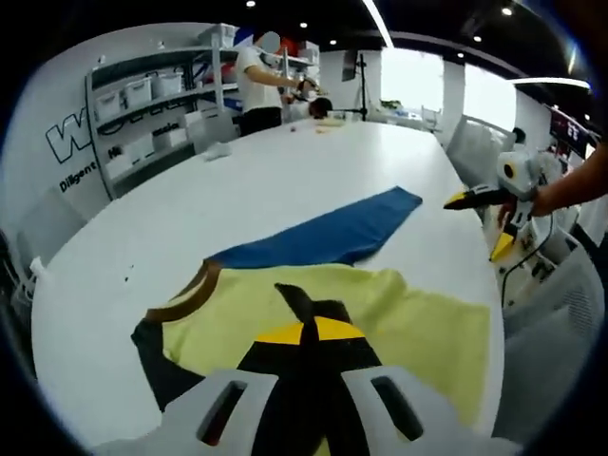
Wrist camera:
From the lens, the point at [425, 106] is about 149 in away.
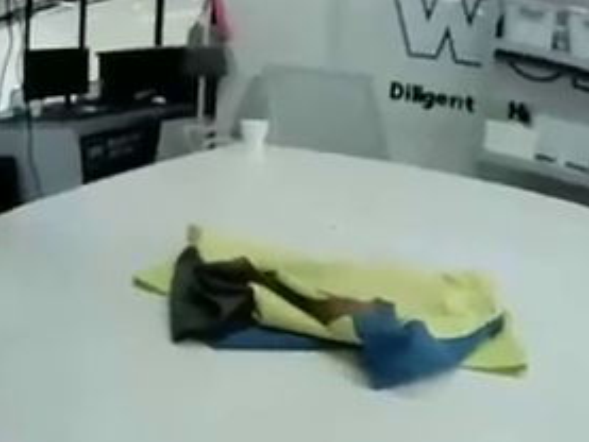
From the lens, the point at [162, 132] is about 100 in away.
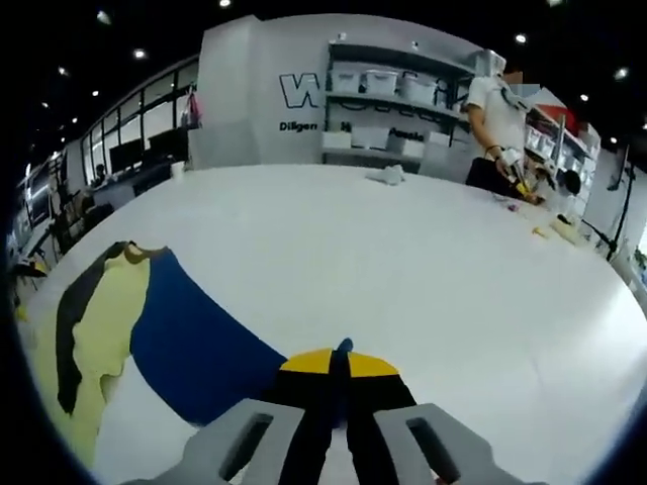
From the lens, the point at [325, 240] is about 14 in away.
